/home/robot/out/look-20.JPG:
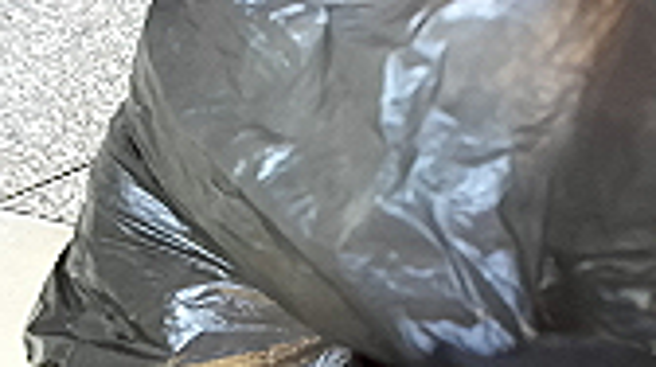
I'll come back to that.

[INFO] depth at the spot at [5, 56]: 60.6 centimeters
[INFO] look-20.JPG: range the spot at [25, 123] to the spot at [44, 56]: 12.5 centimeters
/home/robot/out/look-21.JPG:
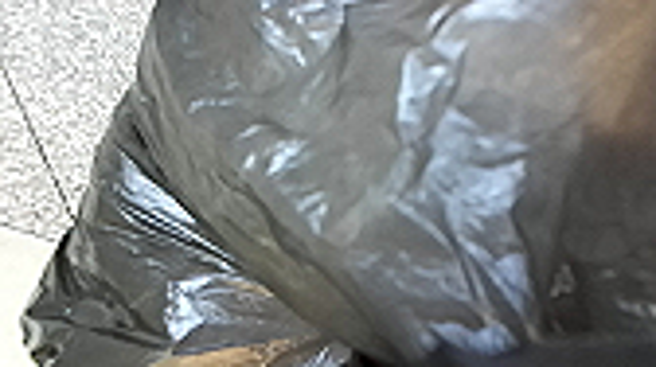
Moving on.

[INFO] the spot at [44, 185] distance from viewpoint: 65.9 centimeters
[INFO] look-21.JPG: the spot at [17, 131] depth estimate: 64.5 centimeters
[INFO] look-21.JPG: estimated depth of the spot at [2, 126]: 63.7 centimeters
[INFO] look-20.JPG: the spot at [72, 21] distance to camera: 65.2 centimeters
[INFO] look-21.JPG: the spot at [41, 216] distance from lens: 65.5 centimeters
